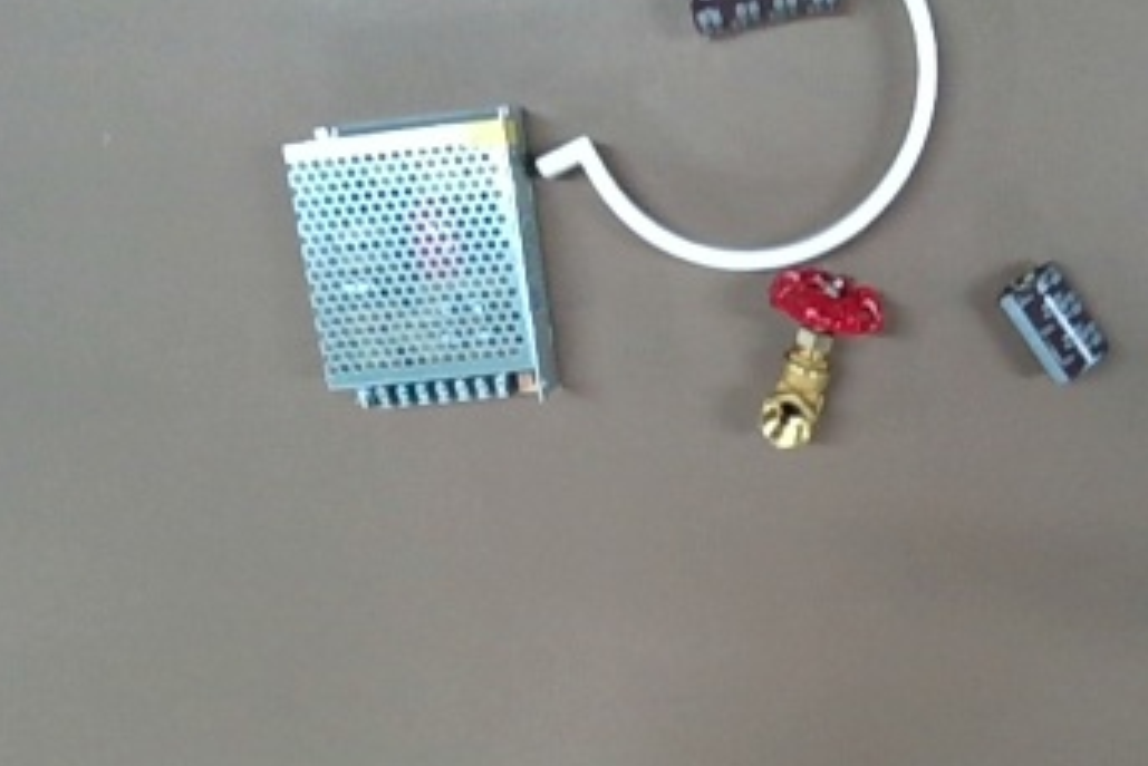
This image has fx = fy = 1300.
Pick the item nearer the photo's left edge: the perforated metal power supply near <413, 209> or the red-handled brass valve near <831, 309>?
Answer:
the perforated metal power supply
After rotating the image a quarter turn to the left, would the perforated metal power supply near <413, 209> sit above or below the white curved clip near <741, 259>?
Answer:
below
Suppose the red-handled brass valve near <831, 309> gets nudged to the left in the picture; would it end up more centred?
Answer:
yes
